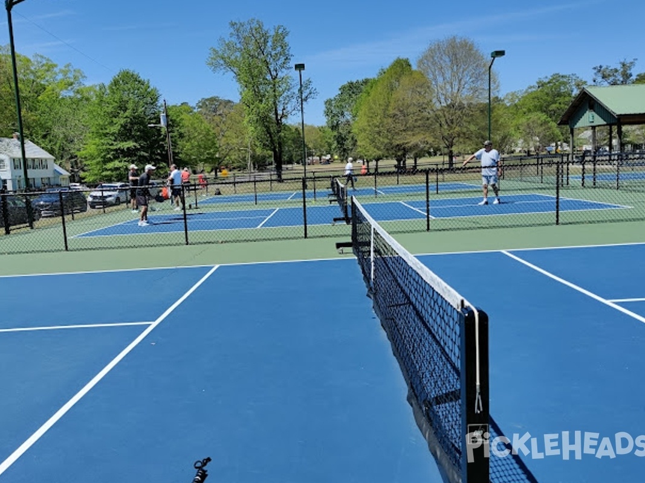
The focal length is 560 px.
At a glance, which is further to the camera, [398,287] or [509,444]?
[398,287]

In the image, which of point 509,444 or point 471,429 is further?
point 509,444

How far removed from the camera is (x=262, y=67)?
48407mm

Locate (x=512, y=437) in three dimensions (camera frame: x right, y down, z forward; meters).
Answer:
(1.36, 1.40, 4.04)

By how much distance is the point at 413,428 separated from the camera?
4258 millimetres

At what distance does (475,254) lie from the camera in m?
11.2

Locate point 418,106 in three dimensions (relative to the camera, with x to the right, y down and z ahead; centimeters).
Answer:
(781, -1105, 4614)

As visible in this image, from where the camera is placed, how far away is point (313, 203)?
2614 cm

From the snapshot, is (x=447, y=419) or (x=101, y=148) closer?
(x=447, y=419)

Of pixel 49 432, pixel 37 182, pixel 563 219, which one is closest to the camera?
pixel 49 432

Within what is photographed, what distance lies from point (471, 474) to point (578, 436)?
1.62 m

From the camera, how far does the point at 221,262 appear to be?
11.8 metres

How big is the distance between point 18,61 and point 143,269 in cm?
7097

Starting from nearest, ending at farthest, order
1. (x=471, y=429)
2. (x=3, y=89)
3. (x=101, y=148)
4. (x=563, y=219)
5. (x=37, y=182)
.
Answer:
(x=471, y=429)
(x=563, y=219)
(x=3, y=89)
(x=101, y=148)
(x=37, y=182)

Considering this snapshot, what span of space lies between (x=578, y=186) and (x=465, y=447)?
92.3 ft

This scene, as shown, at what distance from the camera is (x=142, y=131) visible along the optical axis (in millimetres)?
56738

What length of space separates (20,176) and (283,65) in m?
36.5

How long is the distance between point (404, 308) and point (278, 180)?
14.1 m

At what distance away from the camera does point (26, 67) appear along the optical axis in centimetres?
7228

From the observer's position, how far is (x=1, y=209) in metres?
22.7

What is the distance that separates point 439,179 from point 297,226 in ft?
86.2

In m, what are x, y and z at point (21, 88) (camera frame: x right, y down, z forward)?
(-37.84, -19.27, 70.65)

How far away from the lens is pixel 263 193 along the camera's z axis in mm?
37384
